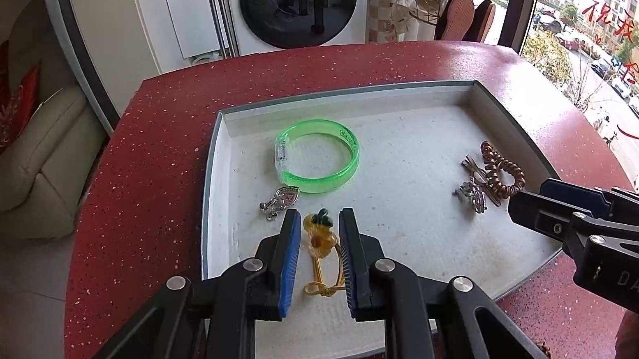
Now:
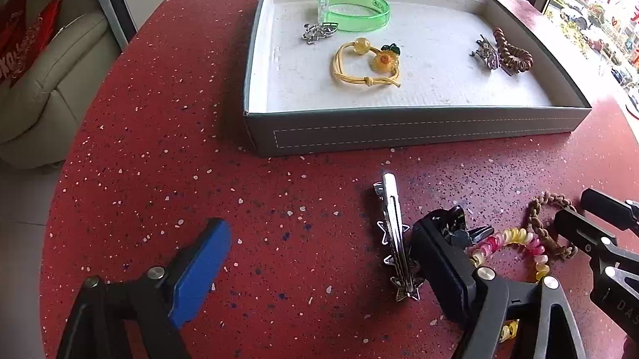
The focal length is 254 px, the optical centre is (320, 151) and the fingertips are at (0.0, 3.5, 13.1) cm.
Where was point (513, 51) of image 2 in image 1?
[503, 166]
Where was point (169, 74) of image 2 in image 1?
[136, 244]
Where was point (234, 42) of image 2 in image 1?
[190, 210]
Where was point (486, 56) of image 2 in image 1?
[471, 193]
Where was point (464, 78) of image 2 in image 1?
[442, 239]
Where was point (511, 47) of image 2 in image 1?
[500, 159]
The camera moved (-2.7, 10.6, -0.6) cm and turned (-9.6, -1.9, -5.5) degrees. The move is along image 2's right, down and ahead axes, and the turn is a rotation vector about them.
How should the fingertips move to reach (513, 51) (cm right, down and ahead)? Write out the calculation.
Same point in image 1: (503, 166)
Lens distortion: too large to triangulate
Estimated depth ≈ 19.6 cm
Right of the camera ≈ 20.5 cm
Down from the camera ≈ -10.6 cm
Offset = (right, down, depth) - fingertips = (20.5, -10.6, 19.6) - (0.0, 3.5, 13.1) = (20.5, -14.1, 6.5) cm
Between the fingers? no
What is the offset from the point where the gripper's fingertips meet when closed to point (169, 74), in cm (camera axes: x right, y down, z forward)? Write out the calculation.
Same point in image 1: (136, 244)
Lens distortion: too large to triangulate
Estimated depth ≈ 19.2 cm
Right of the camera ≈ -13.6 cm
Down from the camera ≈ -6.9 cm
Offset = (right, down, depth) - fingertips = (-13.6, -6.9, 19.2) - (0.0, 3.5, 13.1) = (-13.6, -10.4, 6.1) cm
Between the fingers? no
